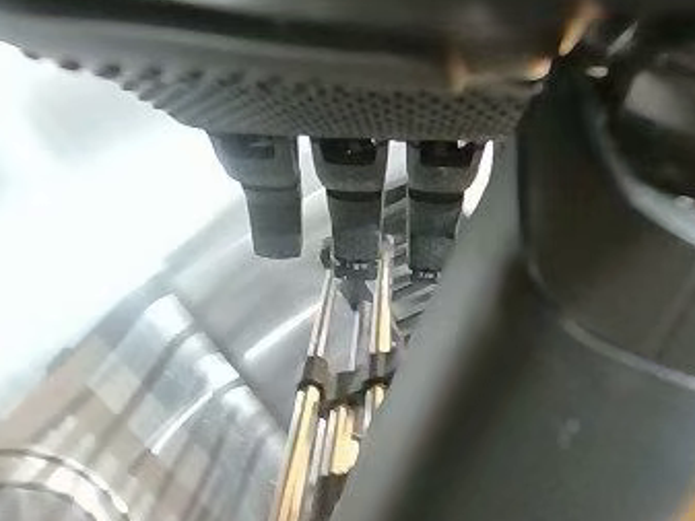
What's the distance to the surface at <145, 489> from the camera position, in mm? 347
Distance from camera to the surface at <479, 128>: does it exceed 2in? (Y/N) Y
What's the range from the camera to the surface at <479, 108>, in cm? 7.5
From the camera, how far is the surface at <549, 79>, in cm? 5.3
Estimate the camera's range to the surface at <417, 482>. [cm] 5.9
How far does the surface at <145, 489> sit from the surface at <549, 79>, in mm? 350
